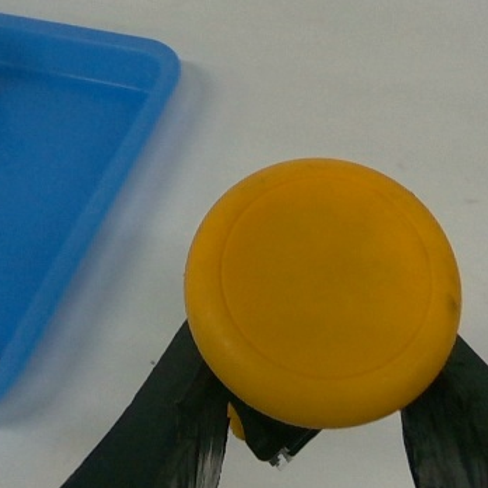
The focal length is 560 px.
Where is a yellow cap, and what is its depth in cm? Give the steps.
Position in the image: (323, 290)
Edge pixels: (185, 293), (459, 293)
Apparent size = 459 − 185 = 274 px
Actual size ≈ 3.6 cm
Distance = focal length × actual size / apparent size = 560 × 3.6 / 274 = 7.4 cm
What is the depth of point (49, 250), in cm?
32.5
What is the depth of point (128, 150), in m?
0.33
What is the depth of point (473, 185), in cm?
33.9
